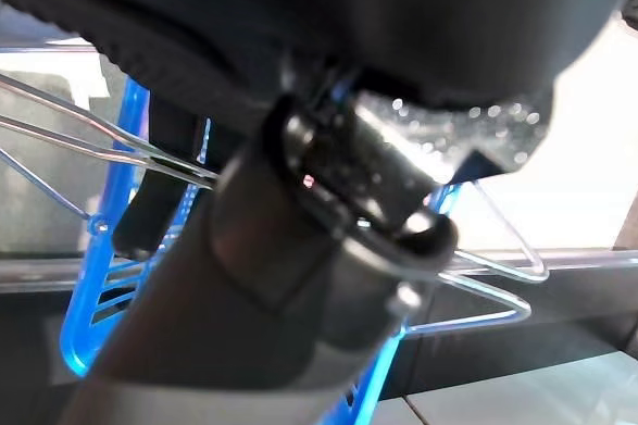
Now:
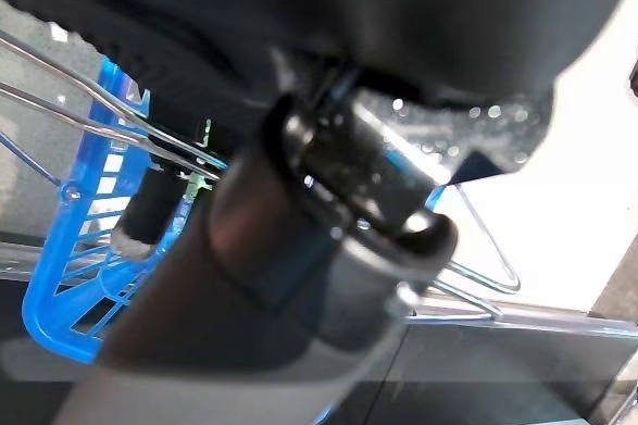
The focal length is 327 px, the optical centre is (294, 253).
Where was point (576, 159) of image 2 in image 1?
[577, 98]
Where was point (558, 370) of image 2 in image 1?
[588, 306]
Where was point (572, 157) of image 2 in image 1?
[572, 96]
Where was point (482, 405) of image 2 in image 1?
[518, 351]
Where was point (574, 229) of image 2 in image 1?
[585, 168]
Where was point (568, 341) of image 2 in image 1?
[595, 277]
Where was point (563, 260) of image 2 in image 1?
[579, 200]
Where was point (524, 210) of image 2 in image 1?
[532, 156]
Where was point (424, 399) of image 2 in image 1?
[461, 351]
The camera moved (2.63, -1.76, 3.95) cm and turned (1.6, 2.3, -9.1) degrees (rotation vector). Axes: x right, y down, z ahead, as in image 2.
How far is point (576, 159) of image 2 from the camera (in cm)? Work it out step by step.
Same point in image 1: (577, 98)
Lens distortion: small
Corrected for the turn = (577, 98) rotated by (-1.6, -2.3, 9.1) degrees = (571, 157)
Parallax in x = 571 - 576 = -5 px, too small to triangulate
Estimated depth: about 74.9 cm
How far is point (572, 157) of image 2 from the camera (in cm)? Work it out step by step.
Same point in image 1: (572, 96)
Lens distortion: small
Corrected for the turn = (572, 96) rotated by (-1.6, -2.3, 9.1) degrees = (567, 155)
Parallax in x = 567 - 572 = -5 px, too small to triangulate
Estimated depth: about 74.2 cm
